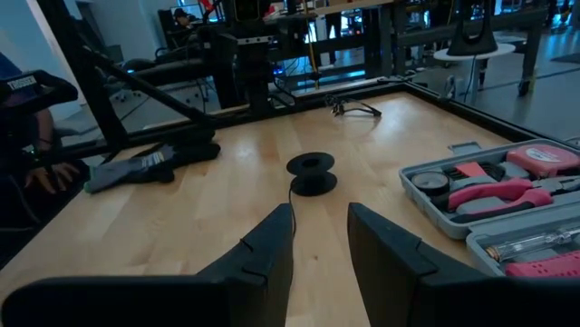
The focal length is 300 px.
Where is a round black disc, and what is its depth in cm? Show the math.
Position in the image: (309, 186)
Edges: (291, 188), (336, 181)
Apparent size = √((336 − 291)² + (188 − 181)²) = 46 px
True size ≈ 6.4 cm
Distance = focal length × true size / apparent size = 300 × 6.4 / 46 = 41.7 cm
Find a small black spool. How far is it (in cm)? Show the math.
Position in the image: (313, 163)
Edges: (308, 154), (314, 195)
Apparent size = √((314 − 308)² + (195 − 154)²) = 41 px
True size ≈ 6.1 cm
Distance = focal length × true size / apparent size = 300 × 6.1 / 41 = 44.6 cm
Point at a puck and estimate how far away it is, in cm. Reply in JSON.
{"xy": [430, 181], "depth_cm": 34.5}
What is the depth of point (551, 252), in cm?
23.1
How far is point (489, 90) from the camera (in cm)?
303.0
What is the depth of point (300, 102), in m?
0.736
